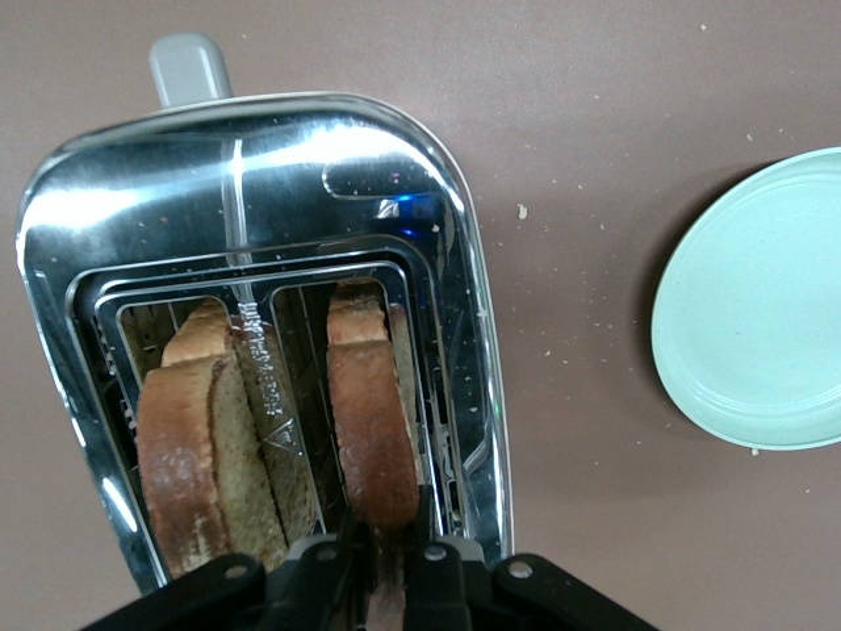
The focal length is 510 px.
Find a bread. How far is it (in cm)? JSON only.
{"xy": [369, 414], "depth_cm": 13.3}
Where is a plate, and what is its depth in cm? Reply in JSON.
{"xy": [745, 321], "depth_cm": 33.9}
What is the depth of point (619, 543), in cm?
40.9
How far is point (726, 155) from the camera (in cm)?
31.3
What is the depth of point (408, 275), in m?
0.15
